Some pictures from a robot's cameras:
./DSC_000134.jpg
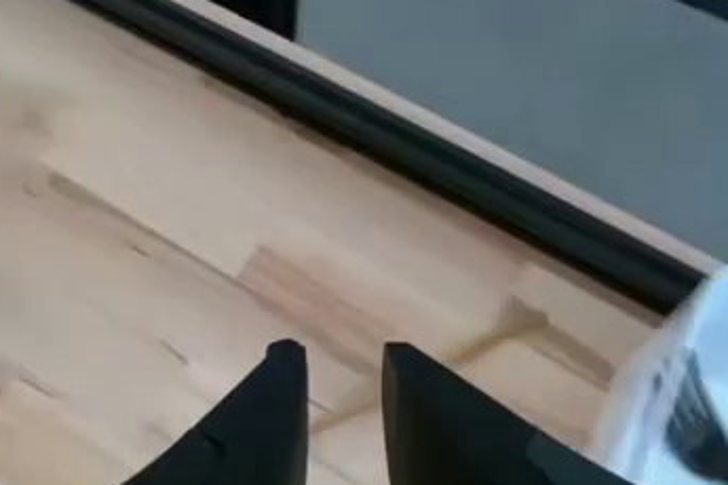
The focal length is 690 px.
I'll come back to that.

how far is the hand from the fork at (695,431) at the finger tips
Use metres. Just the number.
0.252
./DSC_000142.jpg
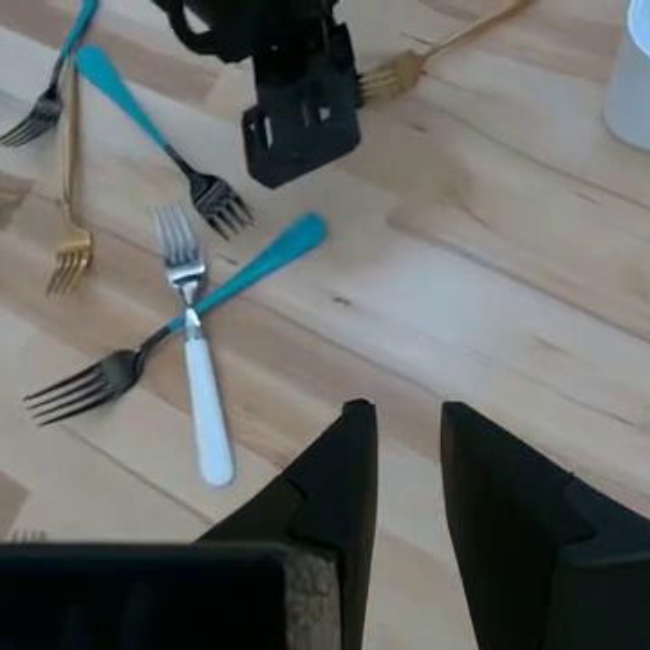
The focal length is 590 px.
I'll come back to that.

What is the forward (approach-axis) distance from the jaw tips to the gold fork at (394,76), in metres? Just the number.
0.309
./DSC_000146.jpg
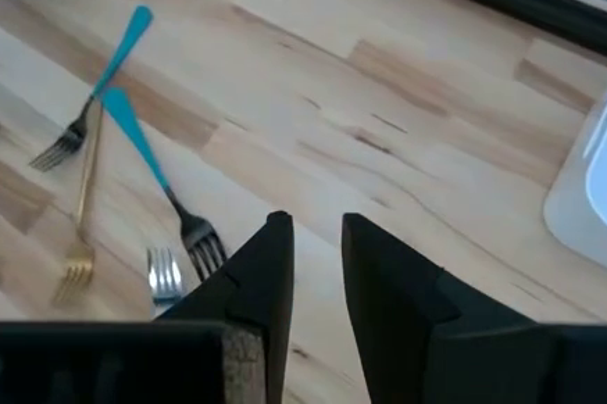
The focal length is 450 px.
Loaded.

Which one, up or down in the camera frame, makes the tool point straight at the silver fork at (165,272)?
down
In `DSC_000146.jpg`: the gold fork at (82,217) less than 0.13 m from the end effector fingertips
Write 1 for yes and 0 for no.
0
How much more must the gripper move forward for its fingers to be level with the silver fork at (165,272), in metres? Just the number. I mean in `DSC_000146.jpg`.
0.189
